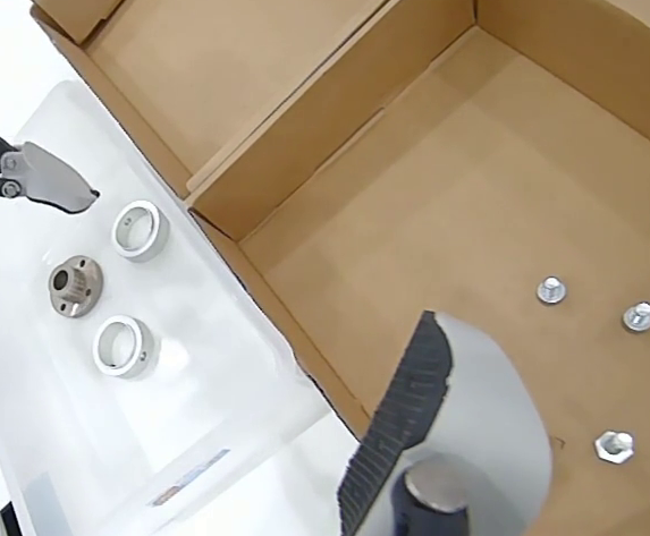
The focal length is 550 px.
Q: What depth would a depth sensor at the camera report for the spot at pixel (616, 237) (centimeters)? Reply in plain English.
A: The camera's distance to the spot at pixel (616, 237) comes out to 32.9 centimetres.
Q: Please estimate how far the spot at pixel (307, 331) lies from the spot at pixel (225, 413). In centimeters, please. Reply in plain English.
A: In the real scene, the spot at pixel (307, 331) and the spot at pixel (225, 413) are separated by 7.9 centimetres, point to point.
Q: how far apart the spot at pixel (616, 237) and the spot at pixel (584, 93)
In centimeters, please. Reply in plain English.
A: In the real scene, the spot at pixel (616, 237) and the spot at pixel (584, 93) are separated by 8.6 centimetres, point to point.
